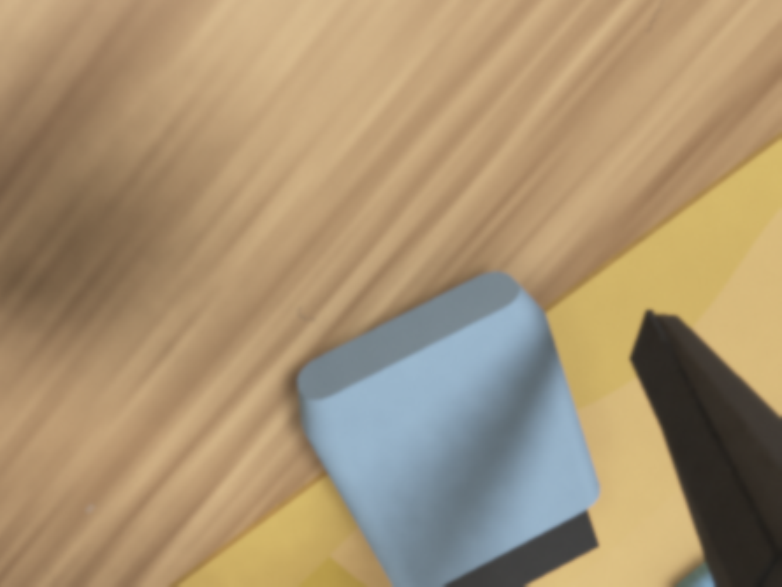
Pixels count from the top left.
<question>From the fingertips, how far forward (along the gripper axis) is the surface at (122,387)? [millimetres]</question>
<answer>8</answer>
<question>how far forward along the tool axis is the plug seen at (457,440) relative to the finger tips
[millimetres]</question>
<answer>6</answer>
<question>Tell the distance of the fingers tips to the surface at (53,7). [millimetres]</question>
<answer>41</answer>
